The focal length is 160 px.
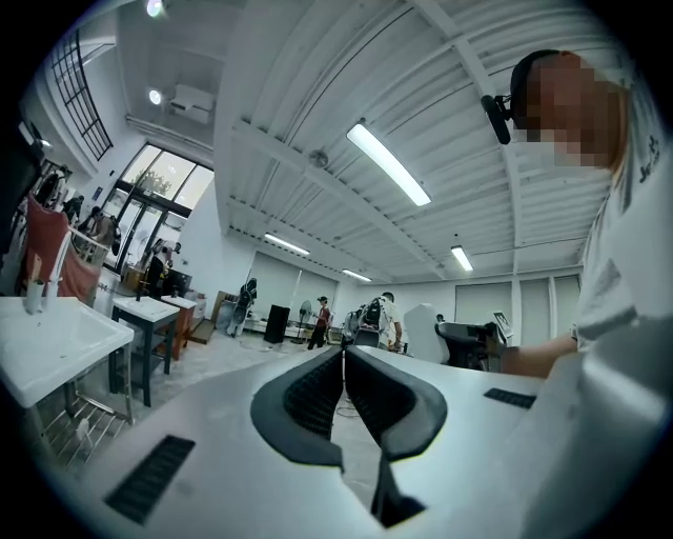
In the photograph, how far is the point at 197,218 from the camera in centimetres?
367.0

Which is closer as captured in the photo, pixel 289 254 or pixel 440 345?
pixel 440 345

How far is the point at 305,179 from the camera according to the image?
208.4 cm

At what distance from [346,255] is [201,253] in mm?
4240

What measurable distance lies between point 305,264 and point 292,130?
174.16 inches

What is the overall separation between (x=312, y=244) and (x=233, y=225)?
2.513m

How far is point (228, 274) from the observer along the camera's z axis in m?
4.182

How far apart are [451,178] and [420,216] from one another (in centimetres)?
83.0

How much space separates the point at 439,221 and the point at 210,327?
17.070ft

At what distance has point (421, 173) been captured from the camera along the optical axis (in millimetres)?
1571

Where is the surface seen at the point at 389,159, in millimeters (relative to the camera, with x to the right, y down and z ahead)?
(451, -989, 1232)

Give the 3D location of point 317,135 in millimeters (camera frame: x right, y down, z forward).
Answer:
(-241, -1440, 1402)

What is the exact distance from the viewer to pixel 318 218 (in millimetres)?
3002

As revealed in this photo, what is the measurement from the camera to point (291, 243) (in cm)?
377.1

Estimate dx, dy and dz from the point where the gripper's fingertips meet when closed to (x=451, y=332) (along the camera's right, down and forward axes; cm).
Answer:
(18.4, 5.5, 11.9)

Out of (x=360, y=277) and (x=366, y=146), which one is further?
(x=360, y=277)

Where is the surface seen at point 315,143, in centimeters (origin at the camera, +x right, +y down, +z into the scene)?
(-26.4, -141.3, 150.7)

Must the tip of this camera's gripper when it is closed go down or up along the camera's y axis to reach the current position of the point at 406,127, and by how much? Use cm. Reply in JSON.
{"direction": "up", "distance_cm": 137.7}

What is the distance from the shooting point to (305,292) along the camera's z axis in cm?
556.5

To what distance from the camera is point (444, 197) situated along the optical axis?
70.36 inches

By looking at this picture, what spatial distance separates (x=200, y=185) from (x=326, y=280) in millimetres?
5687

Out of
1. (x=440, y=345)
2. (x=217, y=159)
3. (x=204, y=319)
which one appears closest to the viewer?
(x=440, y=345)

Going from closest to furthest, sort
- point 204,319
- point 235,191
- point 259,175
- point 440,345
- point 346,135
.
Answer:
1. point 440,345
2. point 346,135
3. point 259,175
4. point 235,191
5. point 204,319

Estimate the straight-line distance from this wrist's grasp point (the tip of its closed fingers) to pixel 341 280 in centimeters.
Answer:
584.9

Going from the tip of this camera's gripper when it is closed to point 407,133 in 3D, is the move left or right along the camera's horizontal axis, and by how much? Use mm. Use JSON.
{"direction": "right", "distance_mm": 642}

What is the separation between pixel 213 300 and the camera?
3.830 metres

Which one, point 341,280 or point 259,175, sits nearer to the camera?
point 259,175
